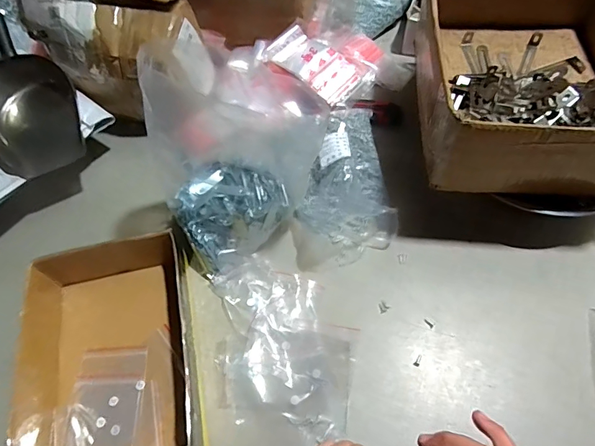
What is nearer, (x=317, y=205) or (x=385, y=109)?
(x=317, y=205)

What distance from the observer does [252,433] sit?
18.45 inches

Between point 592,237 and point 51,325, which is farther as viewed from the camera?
point 592,237

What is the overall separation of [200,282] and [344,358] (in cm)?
20.8

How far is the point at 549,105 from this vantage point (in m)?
0.528

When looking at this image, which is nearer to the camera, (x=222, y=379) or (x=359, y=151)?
(x=222, y=379)

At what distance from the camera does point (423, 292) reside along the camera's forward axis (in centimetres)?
54.5

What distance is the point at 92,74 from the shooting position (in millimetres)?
606

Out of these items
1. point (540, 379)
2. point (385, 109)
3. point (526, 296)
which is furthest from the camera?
point (385, 109)

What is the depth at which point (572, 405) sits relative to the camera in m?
0.466

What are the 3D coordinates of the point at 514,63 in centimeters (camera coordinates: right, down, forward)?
(31.0, -22.7, 61.3)

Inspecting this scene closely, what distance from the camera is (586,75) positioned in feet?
1.915

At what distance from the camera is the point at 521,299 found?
536 mm

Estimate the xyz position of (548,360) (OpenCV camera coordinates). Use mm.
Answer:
(289, 158, 495)

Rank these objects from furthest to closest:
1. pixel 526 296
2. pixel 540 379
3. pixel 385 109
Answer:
1. pixel 385 109
2. pixel 526 296
3. pixel 540 379

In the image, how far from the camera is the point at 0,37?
61.7 cm

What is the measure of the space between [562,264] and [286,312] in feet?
1.166

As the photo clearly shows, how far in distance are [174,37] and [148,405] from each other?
1.548 ft

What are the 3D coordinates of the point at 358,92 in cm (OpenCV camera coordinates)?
(9.5, -20.4, 67.1)

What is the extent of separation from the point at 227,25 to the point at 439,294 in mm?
541

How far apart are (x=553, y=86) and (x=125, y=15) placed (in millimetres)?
555

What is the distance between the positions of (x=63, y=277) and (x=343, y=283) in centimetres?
35.4

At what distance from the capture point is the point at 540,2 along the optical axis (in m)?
0.626
